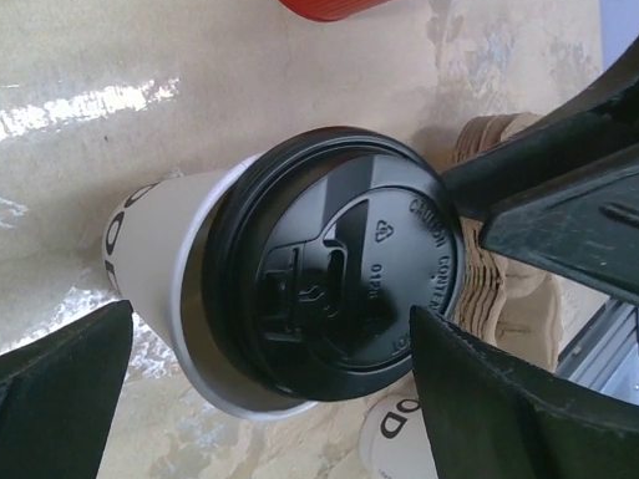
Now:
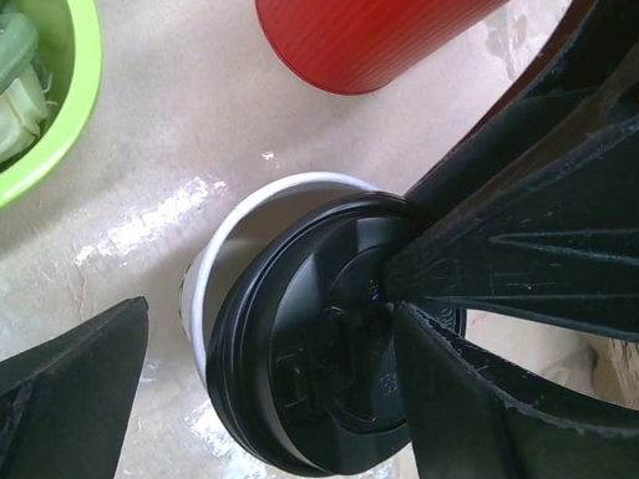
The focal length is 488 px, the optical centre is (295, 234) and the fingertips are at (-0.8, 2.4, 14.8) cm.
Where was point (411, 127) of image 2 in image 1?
[344, 71]
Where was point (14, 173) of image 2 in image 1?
out of view
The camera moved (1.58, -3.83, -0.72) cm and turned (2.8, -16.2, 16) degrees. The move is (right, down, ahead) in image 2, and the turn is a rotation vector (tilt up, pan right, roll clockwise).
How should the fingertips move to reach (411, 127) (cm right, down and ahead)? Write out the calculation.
Same point in image 1: (344, 71)
Lens distortion: small
Corrected for the turn = (344, 71) rotated by (-2.8, 16.2, -16) degrees = (440, 61)
Shift in y = 61 - 127 = -66 px
Pixels from centre = 61 - 234 = -173 px
Depth = (focal length × move down - pixels from centre × move ahead) / shift = (488 × (-3.83) - (-173) × (-0.72)) / (-66) = (-1869.04 - 124.56) / (-66) = -1993.6 / (-66) = 30.2 cm
Right of the camera = (x - centre x) × depth / focal length = (411 - 295) × 30.2 / 488 = 7.2 cm
Down from the camera = (y - centre y) × depth / focal length = (127 - 234) × 30.2 / 488 = -6.6 cm
Offset = (right, down, depth) - fingertips = (7.2, -6.6, 30.2) - (-0.8, 2.4, 14.8) = (8.0, -9.0, 15.4) cm
Between the fingers? no
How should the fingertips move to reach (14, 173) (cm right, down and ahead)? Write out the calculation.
Same point in image 1: out of view, so can't triangulate
Estimated depth ≈ 14.8 cm
Right of the camera = (x - centre x) × depth / focal length = (14 - 295) × 14.8 / 488 = -8.5 cm
Down from the camera = (y - centre y) × depth / focal length = (173 - 234) × 14.8 / 488 = -1.9 cm
Offset = (right, down, depth) - fingertips = (-8.5, -1.9, 14.8) - (-0.8, 2.4, 14.8) = (-7.7, -4.3, 0.0) cm
Between the fingers? no
